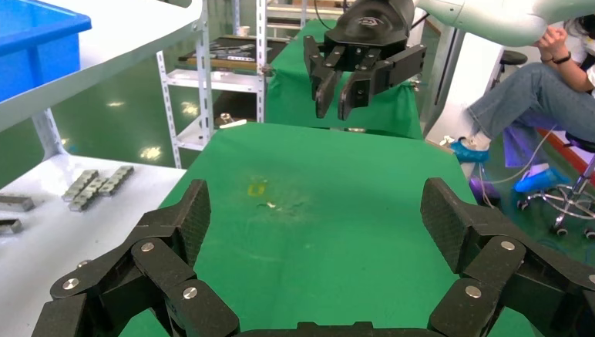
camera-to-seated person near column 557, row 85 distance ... 1.65m
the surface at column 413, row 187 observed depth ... 0.71m
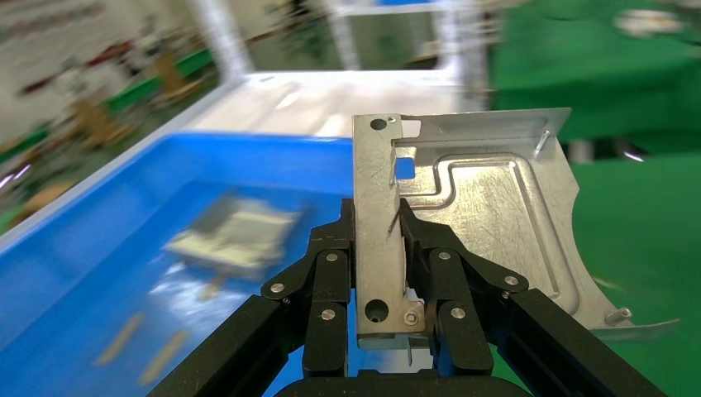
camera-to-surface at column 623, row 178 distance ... 0.68m
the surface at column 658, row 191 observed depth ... 0.63m
